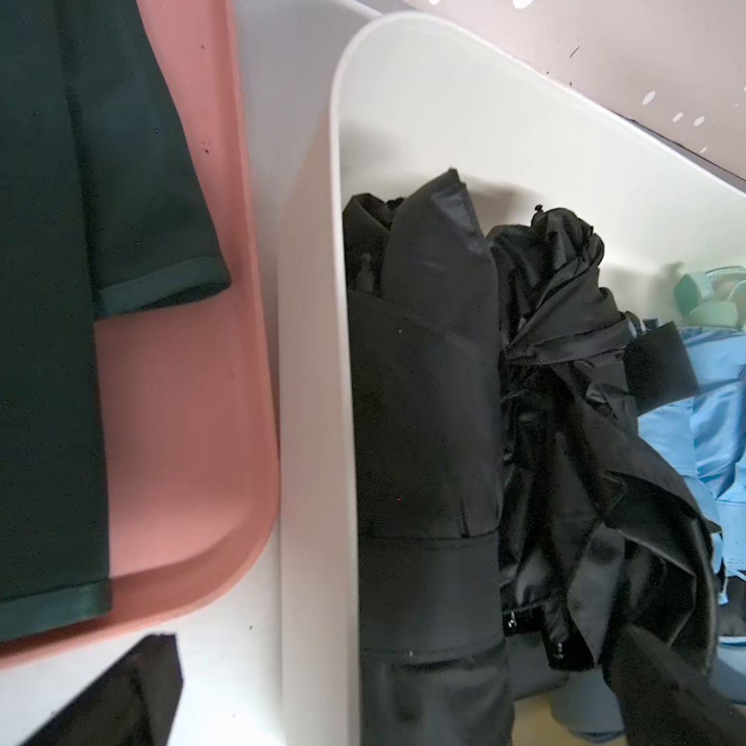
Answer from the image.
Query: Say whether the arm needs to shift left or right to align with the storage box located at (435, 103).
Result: right
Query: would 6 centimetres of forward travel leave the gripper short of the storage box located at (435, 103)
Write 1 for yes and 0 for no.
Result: 1
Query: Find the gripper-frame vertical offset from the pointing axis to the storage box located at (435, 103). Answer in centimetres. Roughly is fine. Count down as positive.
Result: -10
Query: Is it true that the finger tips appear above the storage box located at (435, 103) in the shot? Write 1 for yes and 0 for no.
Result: 0
